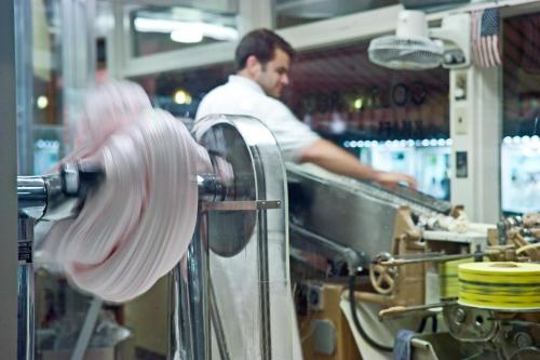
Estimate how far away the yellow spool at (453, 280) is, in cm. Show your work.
Edges: (455, 259), (455, 298)
Actual size ≈ 10.7 cm
Apparent size = 298 − 259 = 39 px
Focal length ≈ 760 px
Depth = focal length × actual size ÷ apparent size = 760 × 10.7 ÷ 39 = 208.5 cm
